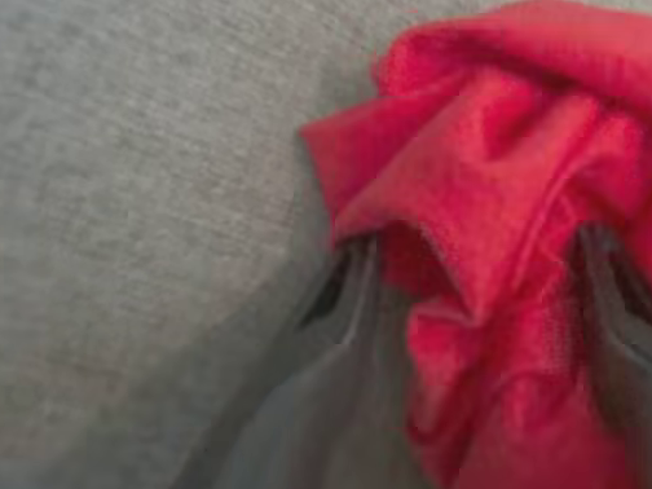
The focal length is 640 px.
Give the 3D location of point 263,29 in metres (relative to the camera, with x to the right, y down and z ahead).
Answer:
(-0.010, -0.037, 0.108)

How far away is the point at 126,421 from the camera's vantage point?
0.097 m

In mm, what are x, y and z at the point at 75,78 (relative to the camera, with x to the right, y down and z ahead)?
(-35, -24, 97)

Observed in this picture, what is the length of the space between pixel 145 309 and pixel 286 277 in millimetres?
22

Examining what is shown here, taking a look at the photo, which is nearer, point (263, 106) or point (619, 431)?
point (619, 431)

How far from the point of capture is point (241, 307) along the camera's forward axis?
10.4 cm

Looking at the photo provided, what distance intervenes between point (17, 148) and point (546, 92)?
77mm

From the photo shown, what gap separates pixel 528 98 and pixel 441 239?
0.030m

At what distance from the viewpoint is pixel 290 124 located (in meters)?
0.109

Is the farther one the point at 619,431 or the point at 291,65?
the point at 291,65

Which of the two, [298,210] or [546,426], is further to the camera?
[298,210]

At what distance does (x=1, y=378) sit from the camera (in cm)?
9.1

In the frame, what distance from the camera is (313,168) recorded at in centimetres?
11.0

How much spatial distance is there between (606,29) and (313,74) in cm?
5.0

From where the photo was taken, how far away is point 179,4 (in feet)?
0.338

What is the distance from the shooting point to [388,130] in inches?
4.03

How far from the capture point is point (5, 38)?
93mm

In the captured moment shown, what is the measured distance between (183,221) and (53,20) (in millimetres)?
33

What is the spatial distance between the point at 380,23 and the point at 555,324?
0.216 ft

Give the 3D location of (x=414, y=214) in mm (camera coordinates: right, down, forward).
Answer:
(12, -4, 86)

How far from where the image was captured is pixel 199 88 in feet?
0.339
